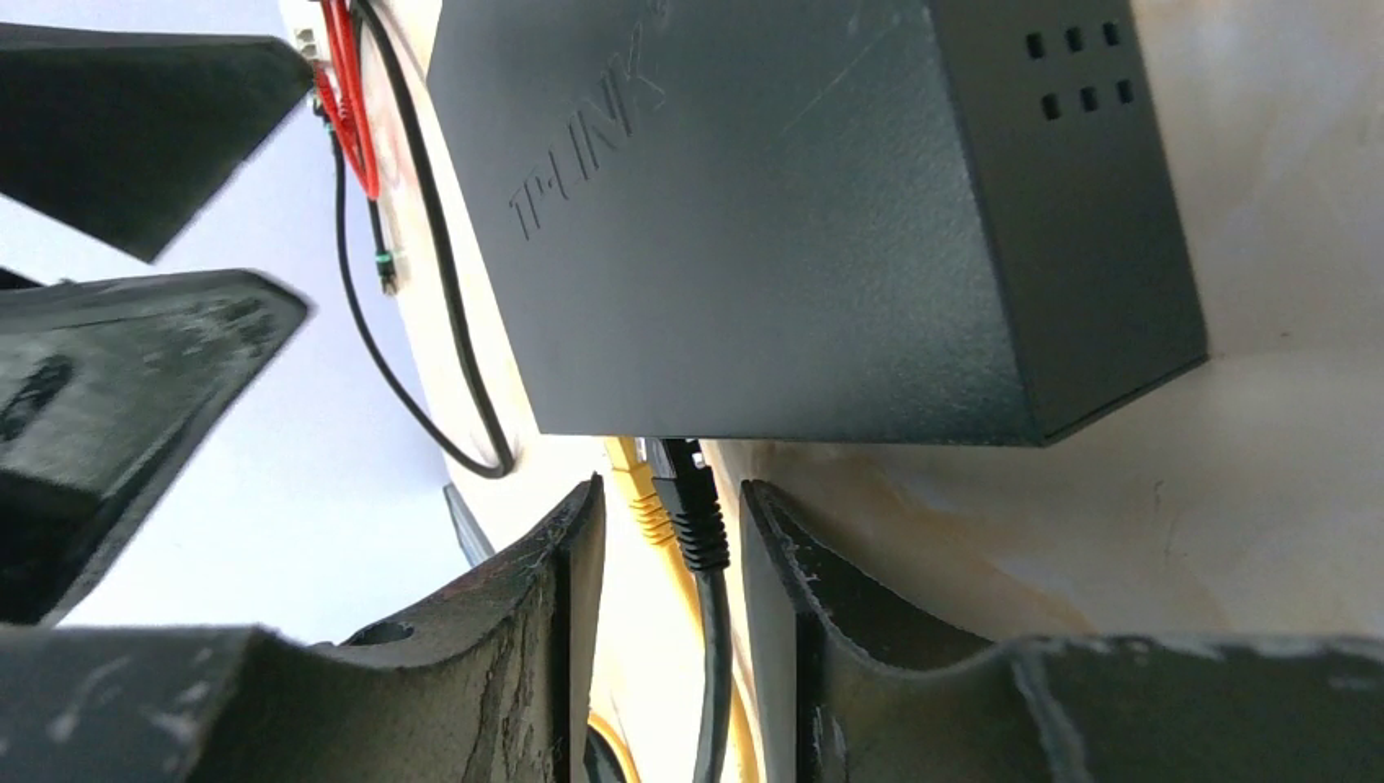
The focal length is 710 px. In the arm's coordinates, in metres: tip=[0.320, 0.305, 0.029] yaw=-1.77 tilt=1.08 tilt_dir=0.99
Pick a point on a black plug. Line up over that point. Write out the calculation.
Black plug: at (692, 504)
Spot straight below the gripper: (673, 493)
Offset right in the picture ≈ 0.005 m
Offset up in the picture ≈ 0.000 m
Picture right, in the arm's axes = (cos(yaw), sin(yaw)) = (cos(-1.77), sin(-1.77)) = (-0.198, -0.980)
Picture up, in the arm's axes = (-sin(yaw), cos(yaw)) = (0.980, -0.198)
Move = offset right × picture right + offset up × picture up = 0.005 × (-0.198, -0.980) + 0.000 × (0.980, -0.198) = (-0.001, -0.005) m
Target = tip + move = (0.320, 0.305) + (-0.001, -0.005) = (0.319, 0.300) m
Distance to move = √((-0.001)² + (-0.005)²) = 0.005 m
Already lined up (within 0.02 m)? 0.005 < 0.02, so yes
